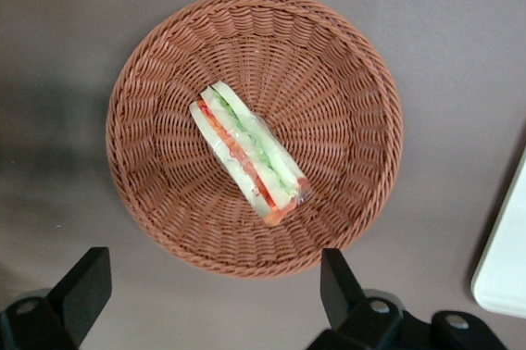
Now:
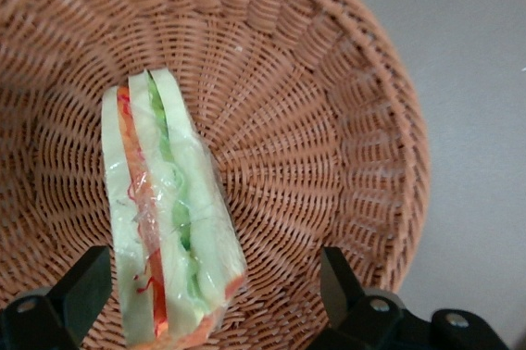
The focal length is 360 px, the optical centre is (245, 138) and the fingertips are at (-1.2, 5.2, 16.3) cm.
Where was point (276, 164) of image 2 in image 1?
[303, 112]
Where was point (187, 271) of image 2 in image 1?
[276, 179]
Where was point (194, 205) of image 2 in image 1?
[266, 148]
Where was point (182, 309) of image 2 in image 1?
[280, 195]
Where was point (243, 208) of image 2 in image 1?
[292, 146]
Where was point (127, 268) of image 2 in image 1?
[246, 188]
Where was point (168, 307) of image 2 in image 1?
[273, 198]
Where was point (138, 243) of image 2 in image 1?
[246, 175]
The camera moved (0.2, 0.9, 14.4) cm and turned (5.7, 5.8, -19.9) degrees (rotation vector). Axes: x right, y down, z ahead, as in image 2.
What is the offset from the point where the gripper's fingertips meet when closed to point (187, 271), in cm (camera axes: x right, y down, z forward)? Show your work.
In image 1: (276, 179)
Lens distortion: small
Without the rotation = (276, 179) rotated by (-5.7, -5.8, 19.9) degrees = (218, 217)
Parallax in y = 217 − 271 = -54 px
Pixels from centre = 217 − 138 = 79 px
Depth = (focal length × move down − pixels from centre × move ahead) ÷ parallax = (360 × 0.9 − 79 × 14.4) ÷ (-54) = (324 − 1137.6) ÷ (-54) = -813.6 ÷ (-54) = 15.1 cm
Right of the camera = (x − centre x) × depth ÷ focal length = (187 − 245) × 15.1 ÷ 360 = -2.4 cm
Down from the camera = (y − centre y) × depth ÷ focal length = (271 − 138) × 15.1 ÷ 360 = 5.6 cm
From the fingertips = (right, down, depth) − fingertips = (-2.4, 5.6, 15.1) − (-1.2, 5.2, 16.3) = (-1.2, 0.4, -1.2) cm
Is that point where the fingertips would close? yes
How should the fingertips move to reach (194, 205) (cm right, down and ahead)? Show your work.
In image 1: (266, 148)
Lens distortion: small
Without the rotation = (266, 148) rotated by (-5.7, -5.8, 19.9) degrees = (219, 184)
Parallax in x = 219 − 194 = 25 px
Pixels from centre = 219 − 245 = -26 px
Depth = (focal length × move right − pixels from centre × move ahead) ÷ parallax = (360 × 0.2 − (-26) × 14.4) ÷ 25 = (72 − (-374.4)) ÷ 25 = 446.4 ÷ 25 = 17.9 cm
Right of the camera = (x − centre x) × depth ÷ focal length = (194 − 245) × 17.9 ÷ 360 = -2.5 cm
Down from the camera = (y − centre y) × depth ÷ focal length = (205 − 138) × 17.9 ÷ 360 = 3.3 cm
From the fingertips = (right, down, depth) − fingertips = (-2.5, 3.3, 17.9) − (-1.2, 5.2, 16.3) = (-1.3, -1.9, 1.6) cm
Is that point where the fingertips would close? no
